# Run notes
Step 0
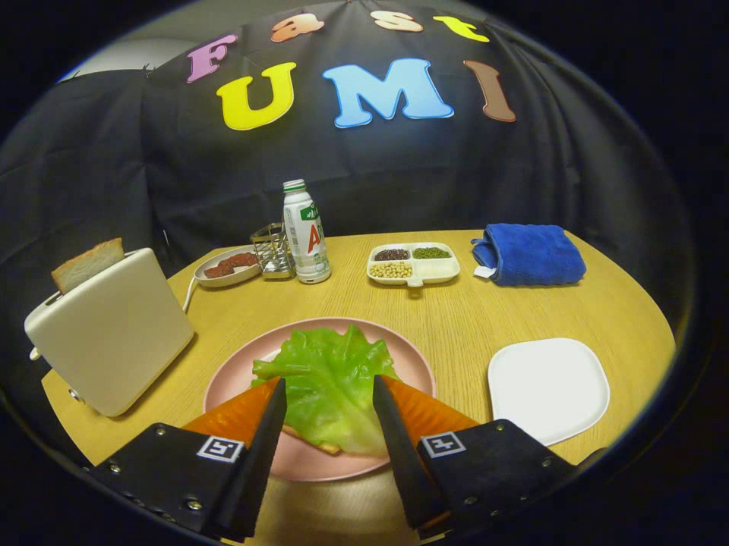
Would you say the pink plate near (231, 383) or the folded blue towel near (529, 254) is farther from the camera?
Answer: I think the folded blue towel.
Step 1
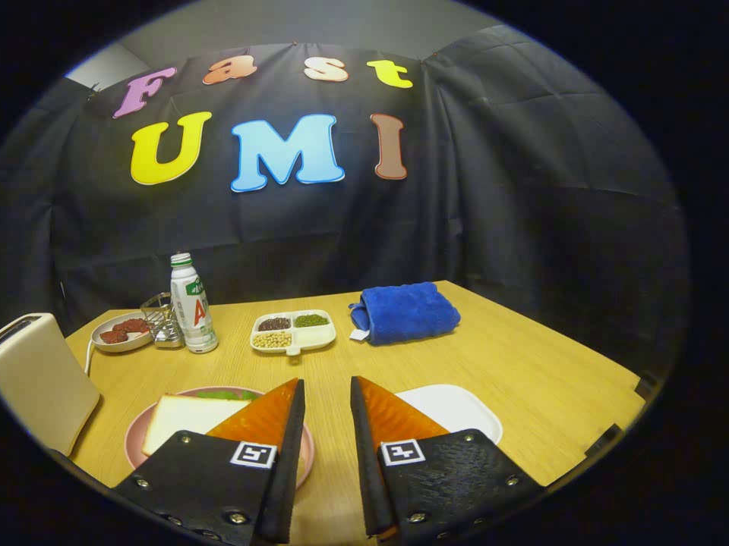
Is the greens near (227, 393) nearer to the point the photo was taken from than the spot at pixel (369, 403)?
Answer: no
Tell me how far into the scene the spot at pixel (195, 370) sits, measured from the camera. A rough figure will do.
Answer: Estimated at 32 cm.
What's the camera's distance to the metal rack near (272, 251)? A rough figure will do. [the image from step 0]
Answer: Looks like 45 cm.
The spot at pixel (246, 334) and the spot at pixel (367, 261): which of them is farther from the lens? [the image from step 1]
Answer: I'd go with the spot at pixel (367, 261).
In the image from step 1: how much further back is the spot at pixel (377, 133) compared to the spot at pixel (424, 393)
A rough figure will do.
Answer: It's 48 cm deeper.
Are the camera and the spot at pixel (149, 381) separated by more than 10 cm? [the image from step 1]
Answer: yes
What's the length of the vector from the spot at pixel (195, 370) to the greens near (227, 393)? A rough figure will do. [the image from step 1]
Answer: Estimated: 12 cm.
